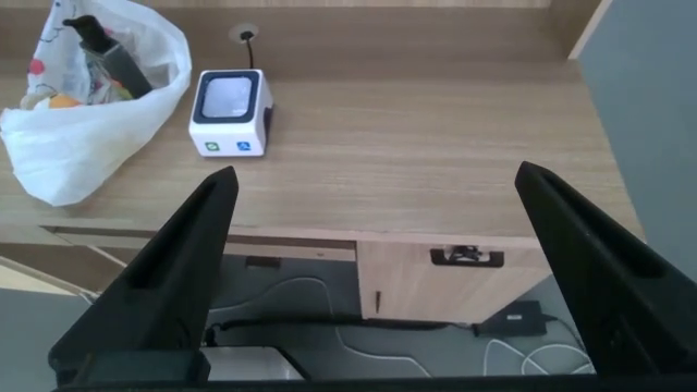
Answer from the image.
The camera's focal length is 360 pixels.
Depth of the spot at x=161, y=48 from the viewer? In centimeters, please. Number only. -> 53
What's the range from the camera to the spot at x=305, y=209? In centimeters, please. Number only. -> 46
For this photo, is the spot at x=415, y=279 or the spot at x=187, y=74 closer to the camera? -> spot at x=187, y=74
Range to the spot at x=660, y=170? In centimeters, please. Number only. -> 136
How far away does the spot at x=414, y=19 sit from the point where this was shot? In centimeters, please. Number only. -> 66
